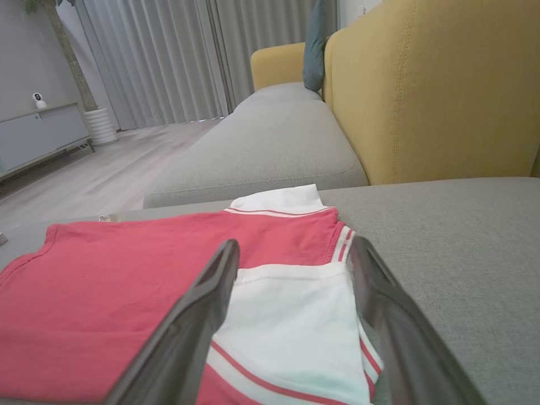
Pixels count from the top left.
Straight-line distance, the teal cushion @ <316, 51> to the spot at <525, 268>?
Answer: about 175.1 centimetres
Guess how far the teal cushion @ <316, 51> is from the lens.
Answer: about 169.4 centimetres
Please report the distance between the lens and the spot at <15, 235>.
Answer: about 51.1 centimetres
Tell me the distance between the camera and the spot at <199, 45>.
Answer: about 352.0 centimetres
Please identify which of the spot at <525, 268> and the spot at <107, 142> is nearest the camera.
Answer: the spot at <525, 268>
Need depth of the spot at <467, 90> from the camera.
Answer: about 46.0 centimetres
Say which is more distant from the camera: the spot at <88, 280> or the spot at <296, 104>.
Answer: the spot at <296, 104>
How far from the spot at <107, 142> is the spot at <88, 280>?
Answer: about 347.6 centimetres
